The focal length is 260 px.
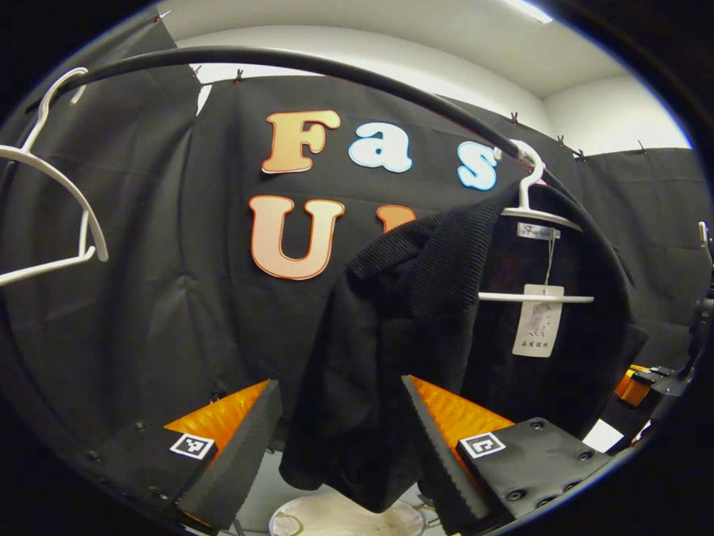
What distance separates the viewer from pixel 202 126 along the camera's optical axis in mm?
804

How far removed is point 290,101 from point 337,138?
333 mm

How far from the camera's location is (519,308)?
0.768ft

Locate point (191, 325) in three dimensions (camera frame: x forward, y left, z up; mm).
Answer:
(847, 670, -268)

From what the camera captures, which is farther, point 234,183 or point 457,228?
point 234,183

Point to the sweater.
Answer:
(387, 352)

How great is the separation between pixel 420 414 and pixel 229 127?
1223 mm

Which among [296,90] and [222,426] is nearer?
[222,426]

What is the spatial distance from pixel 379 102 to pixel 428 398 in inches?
48.28

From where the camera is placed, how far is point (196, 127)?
2.617ft

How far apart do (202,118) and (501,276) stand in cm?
128.4

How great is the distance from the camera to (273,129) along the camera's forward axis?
87.7 cm

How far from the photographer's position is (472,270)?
193 millimetres

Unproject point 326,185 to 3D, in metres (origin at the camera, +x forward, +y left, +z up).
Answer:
(0.899, 0.113, 0.350)

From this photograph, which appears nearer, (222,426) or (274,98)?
(222,426)

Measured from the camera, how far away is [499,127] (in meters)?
0.96

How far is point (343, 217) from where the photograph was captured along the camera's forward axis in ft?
2.97

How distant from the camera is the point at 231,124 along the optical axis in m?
0.84
